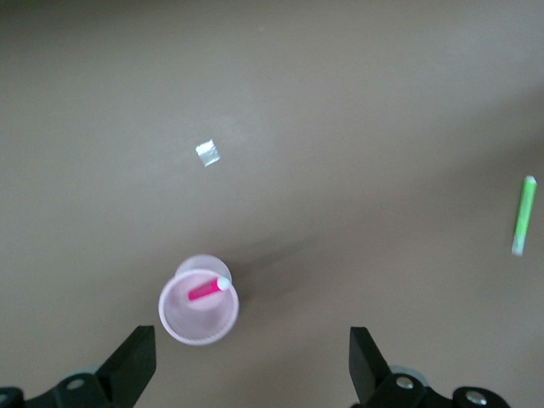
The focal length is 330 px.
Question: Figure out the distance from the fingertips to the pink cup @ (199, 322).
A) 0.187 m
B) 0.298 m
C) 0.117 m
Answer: B

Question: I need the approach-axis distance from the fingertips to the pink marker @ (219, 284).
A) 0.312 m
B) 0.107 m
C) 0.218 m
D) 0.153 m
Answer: C

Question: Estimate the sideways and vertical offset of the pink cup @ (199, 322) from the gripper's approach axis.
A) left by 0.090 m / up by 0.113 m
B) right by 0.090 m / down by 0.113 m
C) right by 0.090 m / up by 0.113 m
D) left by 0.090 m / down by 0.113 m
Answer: D

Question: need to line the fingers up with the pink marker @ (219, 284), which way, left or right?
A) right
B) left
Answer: B

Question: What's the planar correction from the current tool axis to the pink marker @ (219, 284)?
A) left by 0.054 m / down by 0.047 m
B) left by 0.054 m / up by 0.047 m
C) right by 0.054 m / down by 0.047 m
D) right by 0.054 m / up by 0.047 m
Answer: A

